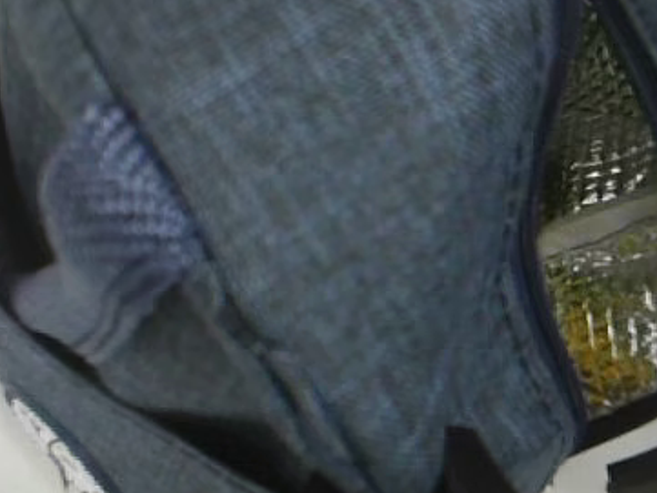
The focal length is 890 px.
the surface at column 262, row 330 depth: 0.09 m
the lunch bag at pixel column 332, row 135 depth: 0.09 m
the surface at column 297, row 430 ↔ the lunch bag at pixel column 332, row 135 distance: 0.03 m
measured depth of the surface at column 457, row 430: 0.11 m
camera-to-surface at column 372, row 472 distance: 0.10 m
